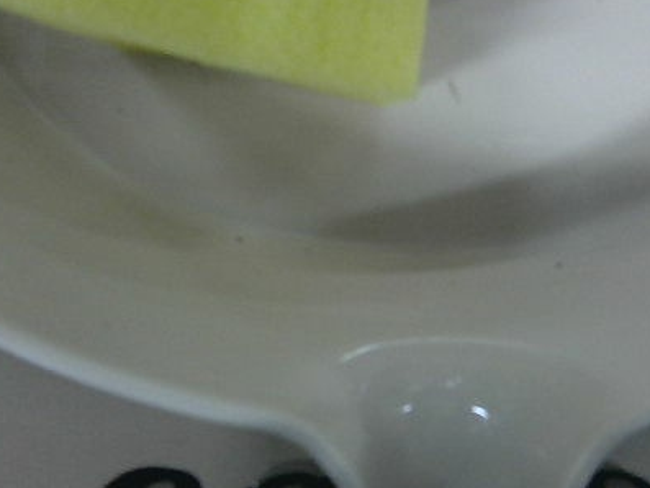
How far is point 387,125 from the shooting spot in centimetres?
15.5

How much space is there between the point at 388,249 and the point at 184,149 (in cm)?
4.6

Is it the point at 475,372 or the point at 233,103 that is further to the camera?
the point at 233,103

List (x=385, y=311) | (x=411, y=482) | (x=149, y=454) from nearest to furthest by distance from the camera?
(x=411, y=482) → (x=385, y=311) → (x=149, y=454)

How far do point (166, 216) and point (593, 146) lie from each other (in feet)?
0.29

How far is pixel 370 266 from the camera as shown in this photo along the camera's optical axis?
15.5cm

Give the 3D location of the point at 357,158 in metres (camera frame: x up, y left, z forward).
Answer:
(0.018, -0.007, 0.156)

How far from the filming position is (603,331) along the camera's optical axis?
0.14m

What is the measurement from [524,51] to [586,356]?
64 millimetres

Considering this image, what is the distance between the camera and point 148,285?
145 millimetres

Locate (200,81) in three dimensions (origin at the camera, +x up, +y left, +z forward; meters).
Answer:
(0.033, 0.025, 0.155)

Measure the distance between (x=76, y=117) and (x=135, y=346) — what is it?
0.05m

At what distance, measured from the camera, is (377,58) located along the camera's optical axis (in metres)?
0.14

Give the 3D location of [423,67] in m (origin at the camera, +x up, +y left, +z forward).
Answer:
(0.036, -0.020, 0.154)

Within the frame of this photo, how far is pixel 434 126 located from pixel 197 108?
48mm

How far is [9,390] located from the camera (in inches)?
6.52

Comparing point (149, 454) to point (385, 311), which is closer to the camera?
point (385, 311)

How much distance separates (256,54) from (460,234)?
0.181 feet

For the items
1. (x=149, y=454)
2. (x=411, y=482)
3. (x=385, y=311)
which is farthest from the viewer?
(x=149, y=454)

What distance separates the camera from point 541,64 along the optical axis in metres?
0.15

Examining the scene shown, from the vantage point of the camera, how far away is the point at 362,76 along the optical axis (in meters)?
0.14

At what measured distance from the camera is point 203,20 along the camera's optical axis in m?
0.14

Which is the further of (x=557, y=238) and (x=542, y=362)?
(x=557, y=238)
